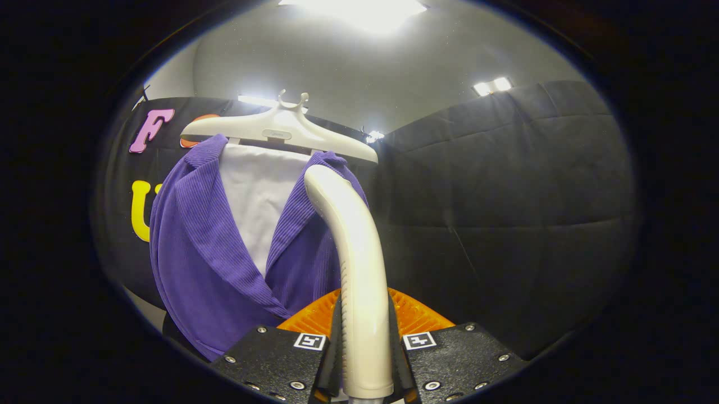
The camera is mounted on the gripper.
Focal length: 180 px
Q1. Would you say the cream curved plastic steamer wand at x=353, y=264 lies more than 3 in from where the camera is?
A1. Yes.

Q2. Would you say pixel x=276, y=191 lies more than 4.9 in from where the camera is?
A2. Yes.

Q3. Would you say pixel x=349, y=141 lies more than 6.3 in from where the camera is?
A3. Yes.

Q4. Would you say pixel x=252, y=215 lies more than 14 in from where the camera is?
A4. No.

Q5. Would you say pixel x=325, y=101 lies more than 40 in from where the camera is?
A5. Yes.

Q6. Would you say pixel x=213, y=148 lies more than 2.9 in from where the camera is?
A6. Yes.

